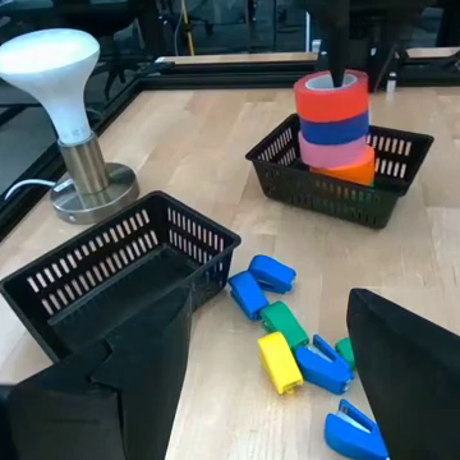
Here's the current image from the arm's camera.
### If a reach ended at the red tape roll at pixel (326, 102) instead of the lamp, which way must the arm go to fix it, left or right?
left

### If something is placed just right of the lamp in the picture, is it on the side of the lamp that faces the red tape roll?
yes

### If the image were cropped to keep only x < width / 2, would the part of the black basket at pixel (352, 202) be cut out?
yes

